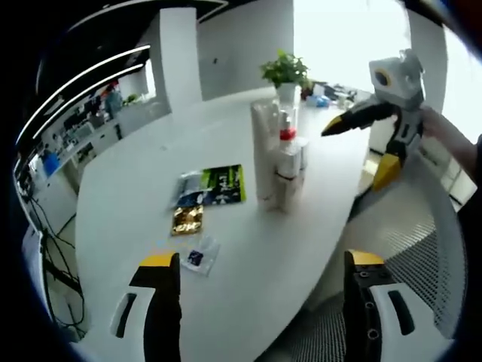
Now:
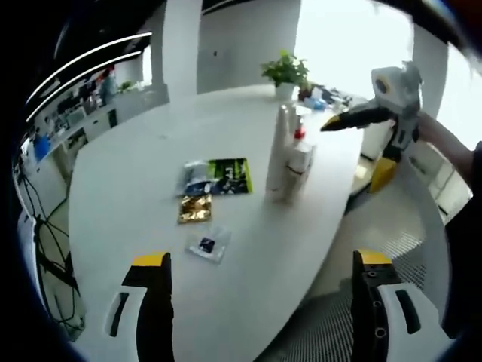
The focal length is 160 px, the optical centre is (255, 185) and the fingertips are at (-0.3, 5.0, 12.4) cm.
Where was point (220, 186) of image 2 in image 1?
[213, 196]
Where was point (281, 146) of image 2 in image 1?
[264, 150]
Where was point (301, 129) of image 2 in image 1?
[290, 129]
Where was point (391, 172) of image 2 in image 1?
[394, 169]
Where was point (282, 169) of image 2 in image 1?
[270, 175]
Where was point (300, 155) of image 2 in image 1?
[289, 159]
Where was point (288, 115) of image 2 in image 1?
[267, 114]
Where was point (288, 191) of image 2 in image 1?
[280, 198]
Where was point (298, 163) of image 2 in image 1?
[287, 167]
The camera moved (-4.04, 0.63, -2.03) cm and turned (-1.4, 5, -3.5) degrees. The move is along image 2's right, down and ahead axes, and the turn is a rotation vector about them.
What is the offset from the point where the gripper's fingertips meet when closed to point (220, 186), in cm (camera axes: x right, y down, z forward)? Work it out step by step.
In image 1: (213, 196)
Lens distortion: small
With the camera's turn undone = (213, 196) rotated by (1.4, -5, 3.5) degrees = (197, 189)
Disparity in x = 197 - 220 = -23 px
Pixels from centre = 197 - 255 = -58 px
Depth = (focal length * move right - pixels from centre * move ahead) / disparity = (160 * (-4.04) - (-58) * (-2.03)) / (-23) = (-646.4 - 117.74) / (-23) = -764.14 / (-23) = 33.2 cm
Right of the camera = (x - centre x) * depth / focal length = (220 - 255) * 33.2 / 160 = -7.3 cm
Down from the camera = (y - centre y) * depth / focal length = (186 - 185) * 33.2 / 160 = 0.2 cm
From the fingertips = (right, down, depth) - fingertips = (-7.3, 0.2, 33.2) - (-0.3, 5.0, 12.4) = (-7.0, -4.8, 20.8) cm
Between the fingers? no
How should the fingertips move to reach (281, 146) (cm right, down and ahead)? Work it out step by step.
In image 1: (264, 150)
Lens distortion: small
With the camera's turn undone = (264, 150) rotated by (1.4, -5, 3.5) degrees = (252, 146)
Disparity in x = 252 - 281 = -29 px
Pixels from centre = 252 - 255 = -3 px
Depth = (focal length * move right - pixels from centre * move ahead) / disparity = (160 * (-4.04) - (-3) * (-2.03)) / (-29) = (-646.4 - 6.09) / (-29) = -652.49 / (-29) = 22.5 cm
Right of the camera = (x - centre x) * depth / focal length = (281 - 255) * 22.5 / 160 = 3.7 cm
Down from the camera = (y - centre y) * depth / focal length = (146 - 185) * 22.5 / 160 = -5.5 cm
From the fingertips = (right, down, depth) - fingertips = (3.7, -5.5, 22.5) - (-0.3, 5.0, 12.4) = (4.0, -10.5, 10.1) cm
Between the fingers? no
